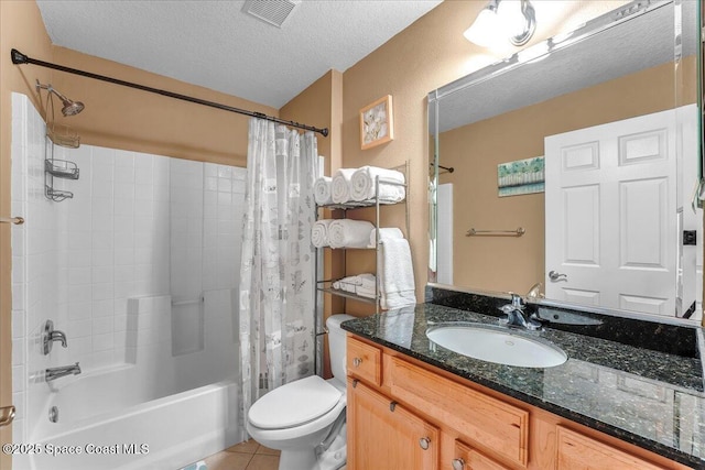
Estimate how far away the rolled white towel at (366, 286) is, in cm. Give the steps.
Endpoints: (367, 273), (367, 298)
Actual span: about 13.6 cm
Span in pixels = 298 - 273 = 25 px
Focal length: about 300 px
Depth = focal length * actual span / span in pixels = 300 * 13.6 / 25 = 163.2 cm
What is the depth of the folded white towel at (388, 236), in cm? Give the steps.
Endpoints: (367, 246), (404, 235)
Actual span: about 20.4 cm
Span in pixels = sqrt((404 - 367)^2 + (246 - 235)^2) = 39 px
Depth = focal length * actual span / span in pixels = 300 * 20.4 / 39 = 156.9 cm
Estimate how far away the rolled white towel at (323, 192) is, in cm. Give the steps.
Endpoints: (322, 176), (322, 205)
Actual span: about 17.6 cm
Span in pixels = 205 - 176 = 29 px
Depth = focal length * actual span / span in pixels = 300 * 17.6 / 29 = 182.1 cm
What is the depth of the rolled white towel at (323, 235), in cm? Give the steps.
Endpoints: (323, 219), (318, 248)
Actual span: about 17.5 cm
Span in pixels = sqrt((323 - 318)^2 + (248 - 219)^2) = 29 px
Depth = focal length * actual span / span in pixels = 300 * 17.5 / 29 = 181.0 cm
